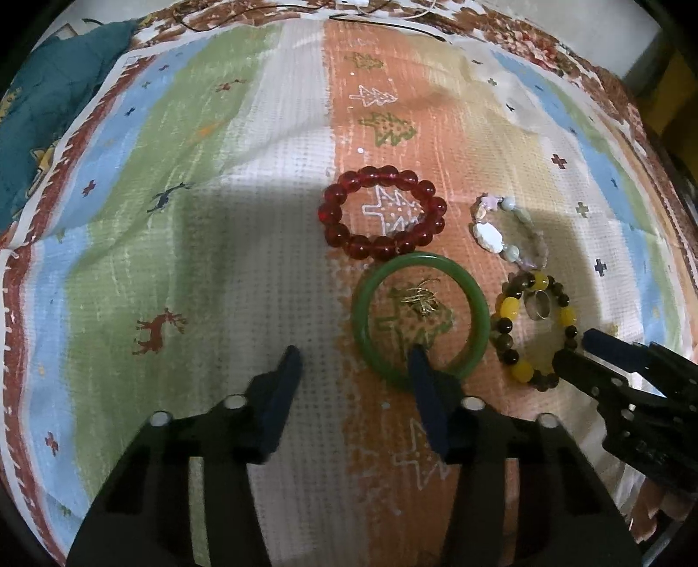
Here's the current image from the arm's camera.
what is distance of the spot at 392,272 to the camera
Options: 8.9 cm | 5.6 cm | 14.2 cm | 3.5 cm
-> 14.2 cm
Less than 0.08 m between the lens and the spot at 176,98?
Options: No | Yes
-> No
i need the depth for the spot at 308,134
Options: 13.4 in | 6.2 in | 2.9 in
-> 6.2 in
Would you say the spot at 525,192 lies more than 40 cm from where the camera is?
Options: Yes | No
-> No
